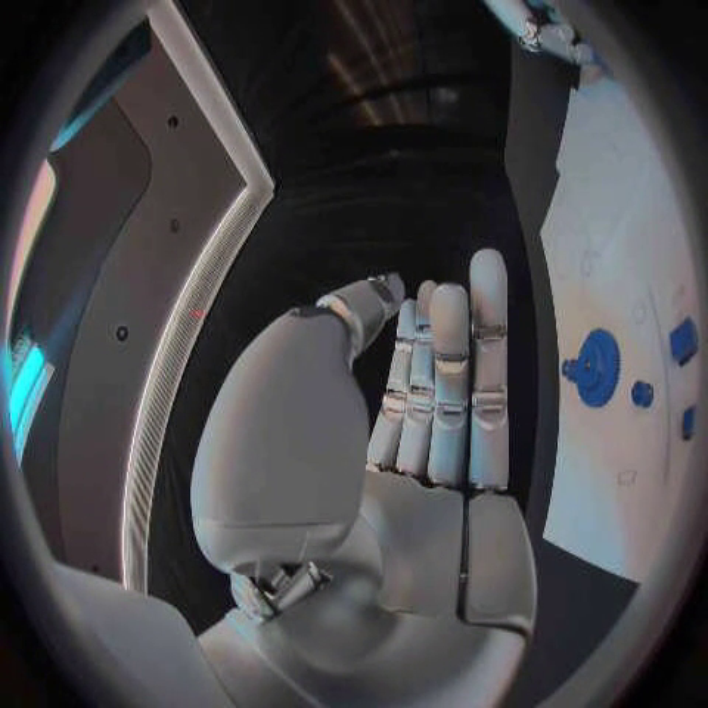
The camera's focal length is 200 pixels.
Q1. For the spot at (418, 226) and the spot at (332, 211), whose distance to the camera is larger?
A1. The spot at (332, 211).

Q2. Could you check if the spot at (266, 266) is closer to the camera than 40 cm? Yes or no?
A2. No.

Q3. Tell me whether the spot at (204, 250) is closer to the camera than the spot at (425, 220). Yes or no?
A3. No.

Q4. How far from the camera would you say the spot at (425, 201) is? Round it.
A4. 76 cm.

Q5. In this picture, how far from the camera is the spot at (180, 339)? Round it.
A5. 103 cm.

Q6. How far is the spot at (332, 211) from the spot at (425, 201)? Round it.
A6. 47 cm.

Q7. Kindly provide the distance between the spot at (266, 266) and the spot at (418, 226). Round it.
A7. 80 cm.

